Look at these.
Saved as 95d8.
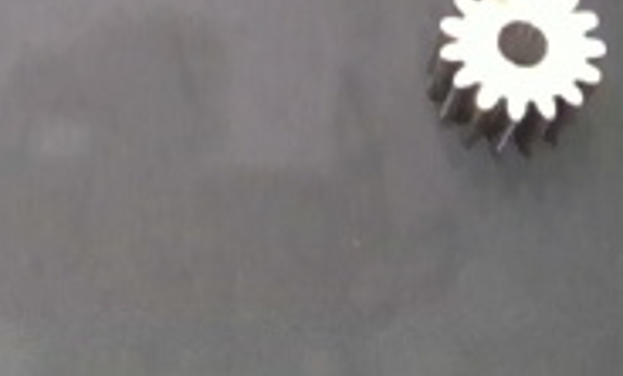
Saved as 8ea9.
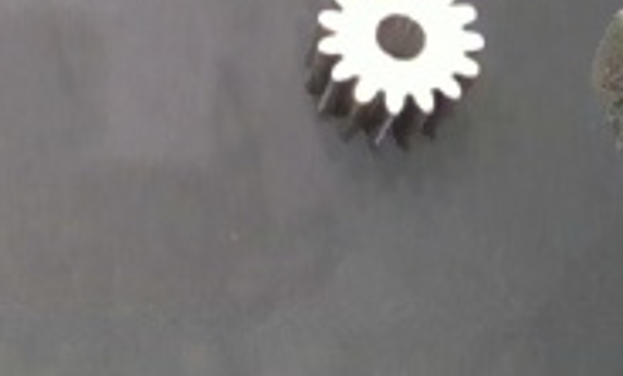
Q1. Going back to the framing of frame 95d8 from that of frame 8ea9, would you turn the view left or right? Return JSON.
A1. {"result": "left"}

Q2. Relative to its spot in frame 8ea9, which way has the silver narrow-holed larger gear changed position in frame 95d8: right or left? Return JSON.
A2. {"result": "right"}

